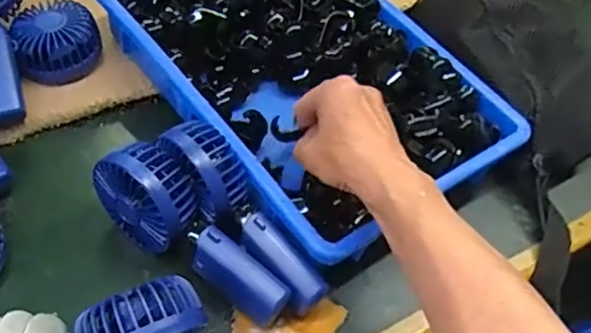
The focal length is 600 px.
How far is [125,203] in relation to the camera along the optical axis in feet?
1.505

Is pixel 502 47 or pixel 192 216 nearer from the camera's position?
pixel 192 216

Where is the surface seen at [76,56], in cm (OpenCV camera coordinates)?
(-21.0, -10.5, 55.5)

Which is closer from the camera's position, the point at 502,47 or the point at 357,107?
the point at 357,107

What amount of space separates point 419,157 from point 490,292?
7.99 inches

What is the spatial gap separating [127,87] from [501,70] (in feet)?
1.177

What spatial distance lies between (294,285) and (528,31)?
366 mm

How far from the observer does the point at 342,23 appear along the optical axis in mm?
589

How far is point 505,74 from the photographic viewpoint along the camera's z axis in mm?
599

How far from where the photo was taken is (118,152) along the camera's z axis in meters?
0.447

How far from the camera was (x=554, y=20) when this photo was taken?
0.638 metres

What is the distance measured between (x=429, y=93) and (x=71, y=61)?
0.336m

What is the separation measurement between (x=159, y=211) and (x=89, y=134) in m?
0.173

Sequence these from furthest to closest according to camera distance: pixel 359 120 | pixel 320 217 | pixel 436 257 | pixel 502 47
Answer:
pixel 502 47 > pixel 320 217 > pixel 359 120 > pixel 436 257

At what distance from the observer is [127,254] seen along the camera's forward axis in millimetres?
516

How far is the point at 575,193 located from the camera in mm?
594

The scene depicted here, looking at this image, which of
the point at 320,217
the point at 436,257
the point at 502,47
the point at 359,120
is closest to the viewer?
the point at 436,257

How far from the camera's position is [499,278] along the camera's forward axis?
350 millimetres

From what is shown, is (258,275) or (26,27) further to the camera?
(26,27)

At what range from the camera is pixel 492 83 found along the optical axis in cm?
59.3

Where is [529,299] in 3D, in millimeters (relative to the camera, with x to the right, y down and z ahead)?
(125, 72, 342)

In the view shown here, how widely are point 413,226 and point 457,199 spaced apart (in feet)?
0.732

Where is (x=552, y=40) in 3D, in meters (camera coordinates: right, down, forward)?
(0.245, -0.120, 0.627)
